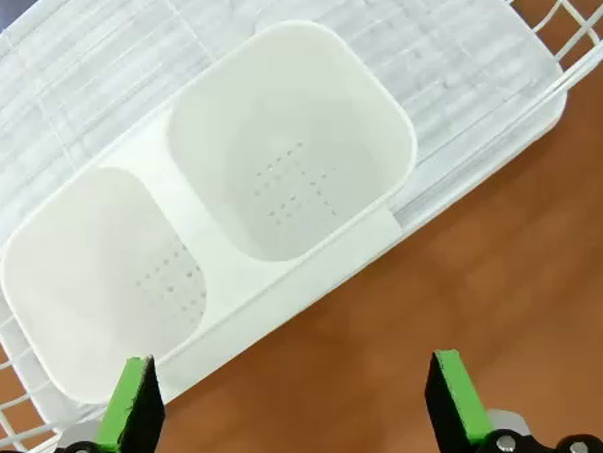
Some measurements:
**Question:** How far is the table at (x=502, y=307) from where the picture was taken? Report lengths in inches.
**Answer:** approx. 10.8 inches

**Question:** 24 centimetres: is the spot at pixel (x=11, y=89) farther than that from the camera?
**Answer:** yes

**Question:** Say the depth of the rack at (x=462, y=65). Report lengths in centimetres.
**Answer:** approx. 29.5 centimetres

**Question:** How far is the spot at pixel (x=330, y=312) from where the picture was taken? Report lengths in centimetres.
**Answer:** approx. 28.4 centimetres

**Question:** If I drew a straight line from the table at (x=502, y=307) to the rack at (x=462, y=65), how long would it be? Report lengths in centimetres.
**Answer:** approx. 15.7 centimetres

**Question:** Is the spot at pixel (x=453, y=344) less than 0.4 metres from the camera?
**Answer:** yes

